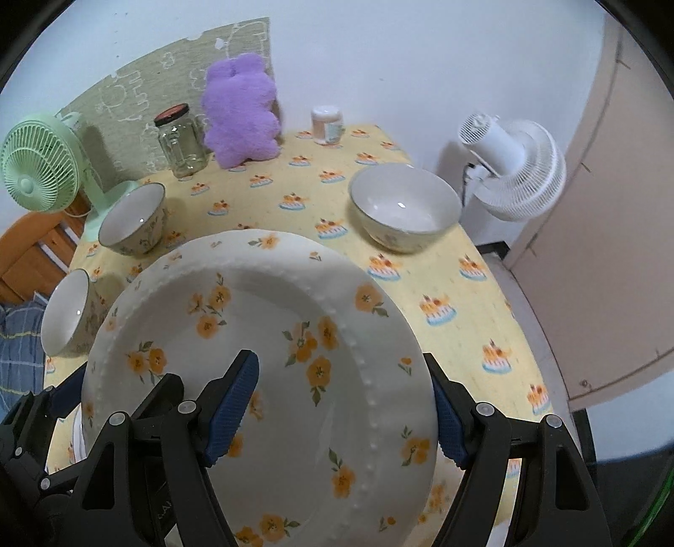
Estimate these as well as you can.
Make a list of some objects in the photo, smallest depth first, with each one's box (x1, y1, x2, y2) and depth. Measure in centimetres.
white bowl: [349, 163, 461, 252], 31.7 cm
white bowl: [99, 183, 166, 256], 32.0 cm
purple plush toy: [202, 53, 280, 169], 33.2 cm
glass jar: [154, 103, 207, 180], 35.6 cm
small white jar: [311, 105, 344, 145], 42.8 cm
white fan: [459, 113, 566, 221], 45.0 cm

